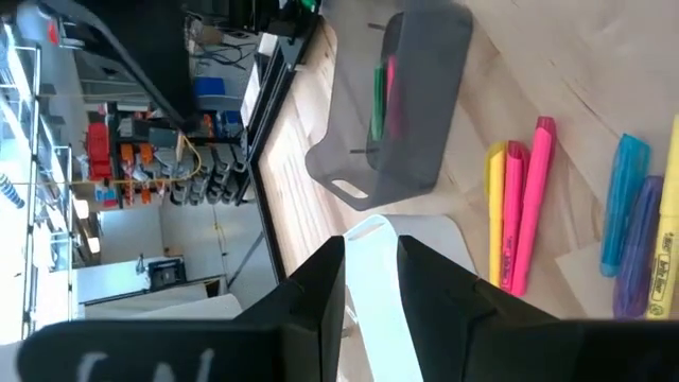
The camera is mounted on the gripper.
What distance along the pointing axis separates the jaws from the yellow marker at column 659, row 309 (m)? 0.064m.
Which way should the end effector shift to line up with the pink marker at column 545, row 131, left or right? Right.
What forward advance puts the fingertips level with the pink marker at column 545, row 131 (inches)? 5.4in.
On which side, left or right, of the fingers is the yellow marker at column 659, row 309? Right.
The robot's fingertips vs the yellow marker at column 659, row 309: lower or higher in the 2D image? Higher.
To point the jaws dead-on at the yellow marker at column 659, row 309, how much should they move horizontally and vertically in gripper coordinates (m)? Right: 0.170m / down: 0.073m.
